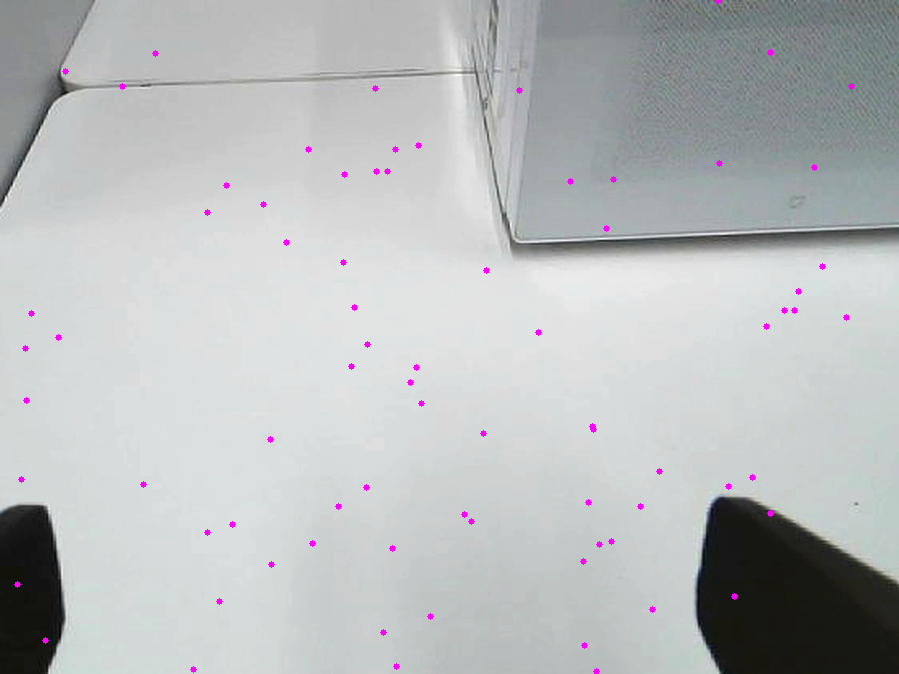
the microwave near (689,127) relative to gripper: 7 in right, 1 in up, 14 in forward
